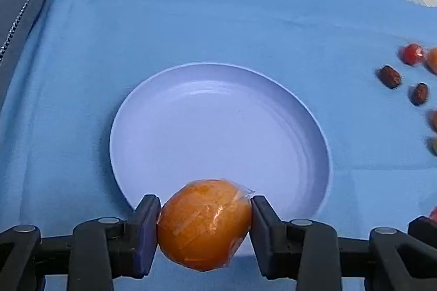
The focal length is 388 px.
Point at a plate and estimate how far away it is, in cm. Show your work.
Position in the image: (167, 117)
Opposite edges: (111, 129), (328, 146)
Size in the image = √((328 - 111)² + (146 - 129)²) = 218 px
Physical size ≈ 20.0 cm
Depth = focal length · physical size / size in the image = 388 · 20.0 / 218 = 35.6 cm
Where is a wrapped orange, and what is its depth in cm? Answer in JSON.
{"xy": [204, 224], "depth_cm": 12.6}
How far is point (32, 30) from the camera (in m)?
0.409
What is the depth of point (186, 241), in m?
0.125
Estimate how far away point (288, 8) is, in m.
0.513
